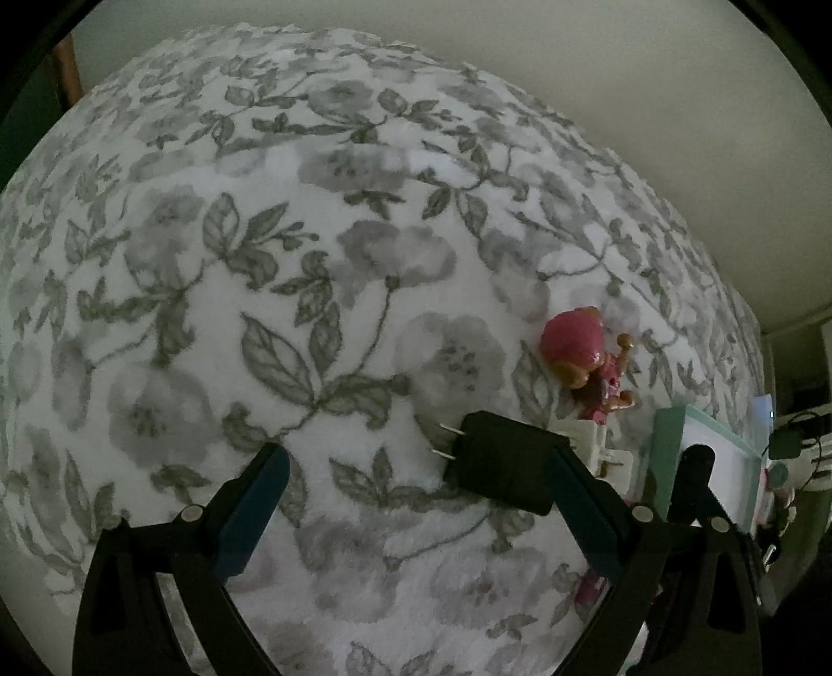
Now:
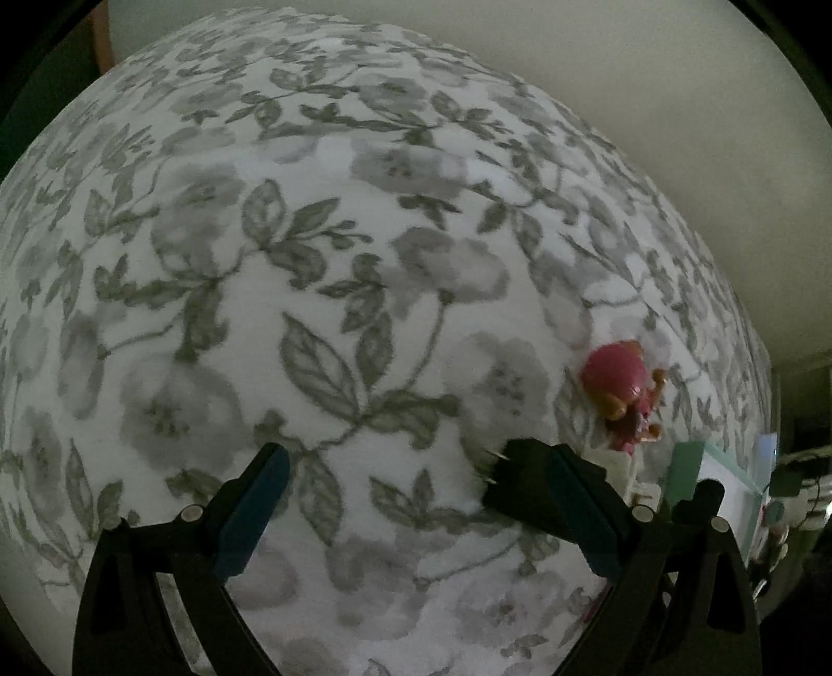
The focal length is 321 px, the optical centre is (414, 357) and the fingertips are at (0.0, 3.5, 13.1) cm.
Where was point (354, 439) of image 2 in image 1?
[312, 423]
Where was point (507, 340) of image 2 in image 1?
[456, 318]
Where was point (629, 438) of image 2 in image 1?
[597, 406]
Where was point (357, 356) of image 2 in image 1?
[310, 347]
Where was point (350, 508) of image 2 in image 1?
[314, 490]
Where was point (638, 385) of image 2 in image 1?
[598, 351]
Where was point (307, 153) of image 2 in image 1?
[258, 164]
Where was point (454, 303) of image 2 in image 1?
[401, 288]
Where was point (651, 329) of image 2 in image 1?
[615, 296]
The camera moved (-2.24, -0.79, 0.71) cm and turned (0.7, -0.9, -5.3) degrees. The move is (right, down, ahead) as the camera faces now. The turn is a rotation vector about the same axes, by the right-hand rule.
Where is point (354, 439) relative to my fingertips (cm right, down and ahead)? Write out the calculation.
Same point in image 1: (312, 423)
Lens distortion: too large to triangulate
Depth ≈ 13.8 cm
Right of the camera = (x - centre x) * depth / focal length = (354 - 414) * 13.8 / 321 = -2.6 cm
Down from the camera = (y - centre y) * depth / focal length = (439 - 357) * 13.8 / 321 = 3.5 cm
From the fingertips = (right, down, depth) - fingertips = (-2.6, 3.5, 13.8) - (0.0, 3.5, 13.1) = (-2.6, 0.0, 0.7) cm
Between the fingers? maybe
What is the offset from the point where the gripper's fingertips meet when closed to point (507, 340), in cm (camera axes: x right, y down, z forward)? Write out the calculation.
Same point in image 1: (456, 318)
Lens distortion: small
Corrected for the turn = (456, 318) rotated by (-0.7, 0.9, 5.3) degrees = (464, 326)
Parallax in x = 464 - 507 = -43 px
Pixels from centre = 464 - 414 = 50 px
Depth = (focal length * move right - pixels from centre * move ahead) / parallax = (321 * (-2.24) - 50 * 0.71) / (-43) = (-719.04 - 35.5) / (-43) = -754.54 / (-43) = 17.5 cm
Right of the camera = (x - centre x) * depth / focal length = (507 - 414) * 17.5 / 321 = 5.1 cm
Down from the camera = (y - centre y) * depth / focal length = (340 - 357) * 17.5 / 321 = -0.9 cm
From the fingertips = (right, down, depth) - fingertips = (5.1, -0.9, 17.5) - (0.0, 3.5, 13.1) = (5.1, -4.4, 4.4) cm
Between the fingers? no
